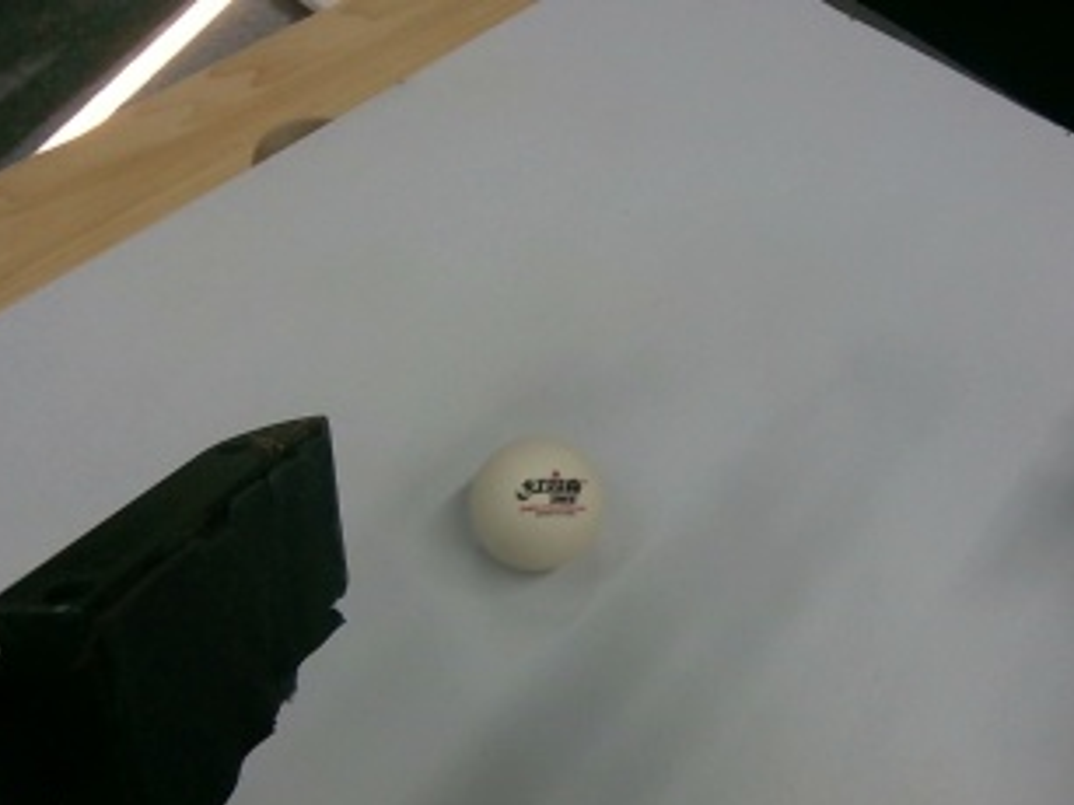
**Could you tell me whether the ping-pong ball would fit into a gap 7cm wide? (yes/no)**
Yes.

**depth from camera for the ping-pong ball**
~21cm.

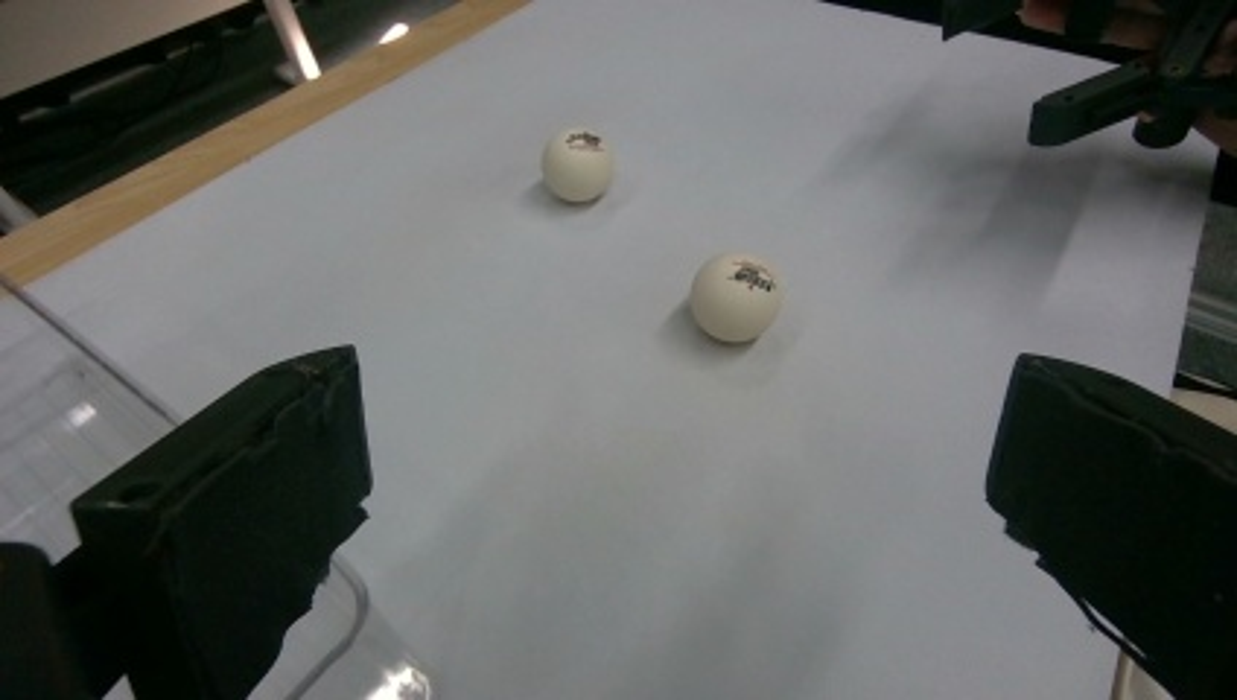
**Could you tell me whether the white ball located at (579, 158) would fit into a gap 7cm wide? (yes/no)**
Yes.

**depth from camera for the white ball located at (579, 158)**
~34cm.

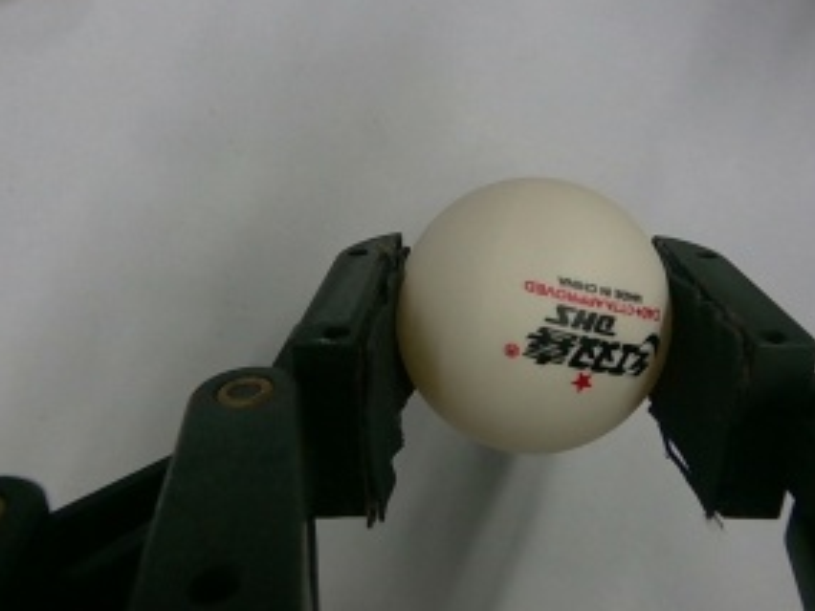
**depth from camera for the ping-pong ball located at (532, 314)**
~7cm.

